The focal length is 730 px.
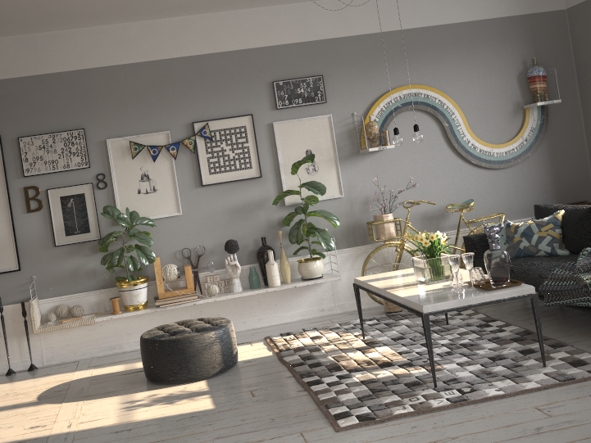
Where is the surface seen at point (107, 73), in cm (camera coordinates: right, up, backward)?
(-173, 137, -653)

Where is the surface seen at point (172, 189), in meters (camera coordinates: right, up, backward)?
(-1.14, 0.30, -6.67)

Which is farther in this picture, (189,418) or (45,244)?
(45,244)

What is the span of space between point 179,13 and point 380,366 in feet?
12.0

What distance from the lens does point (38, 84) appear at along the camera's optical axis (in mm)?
6408

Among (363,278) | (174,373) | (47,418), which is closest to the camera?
(47,418)

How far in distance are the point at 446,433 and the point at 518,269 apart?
2489 millimetres

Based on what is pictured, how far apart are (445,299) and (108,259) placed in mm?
3109

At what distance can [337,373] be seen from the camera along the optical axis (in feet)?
16.2

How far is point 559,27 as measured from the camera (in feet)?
24.3

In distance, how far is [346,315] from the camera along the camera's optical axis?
22.6 ft

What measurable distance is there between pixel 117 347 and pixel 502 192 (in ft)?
13.2

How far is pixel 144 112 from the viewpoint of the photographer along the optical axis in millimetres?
6615

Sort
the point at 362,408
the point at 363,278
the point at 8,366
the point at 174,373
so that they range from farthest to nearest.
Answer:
the point at 8,366 → the point at 363,278 → the point at 174,373 → the point at 362,408

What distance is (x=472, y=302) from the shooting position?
441 cm

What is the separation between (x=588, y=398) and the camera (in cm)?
396

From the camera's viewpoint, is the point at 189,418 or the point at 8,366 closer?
the point at 189,418

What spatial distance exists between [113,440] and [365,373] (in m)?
1.65

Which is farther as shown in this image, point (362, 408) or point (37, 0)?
point (37, 0)

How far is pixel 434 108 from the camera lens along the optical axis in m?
7.14

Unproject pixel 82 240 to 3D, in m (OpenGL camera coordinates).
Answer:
(-1.94, -0.17, -6.52)

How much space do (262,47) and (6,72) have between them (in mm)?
2372

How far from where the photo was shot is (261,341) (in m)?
6.28
